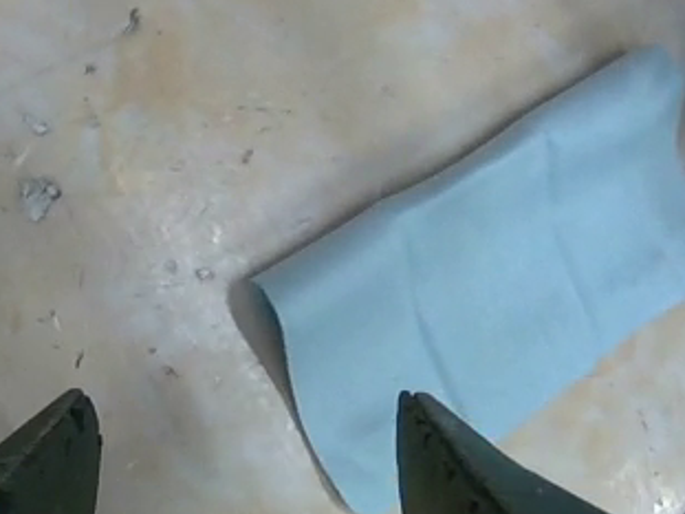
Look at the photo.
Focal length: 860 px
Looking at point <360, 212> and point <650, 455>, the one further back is point <650, 455>.
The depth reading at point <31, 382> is 166 mm.
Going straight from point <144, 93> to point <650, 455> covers 172 mm.
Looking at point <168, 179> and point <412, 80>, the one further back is point <412, 80>.
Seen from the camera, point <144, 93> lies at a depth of 182 mm.
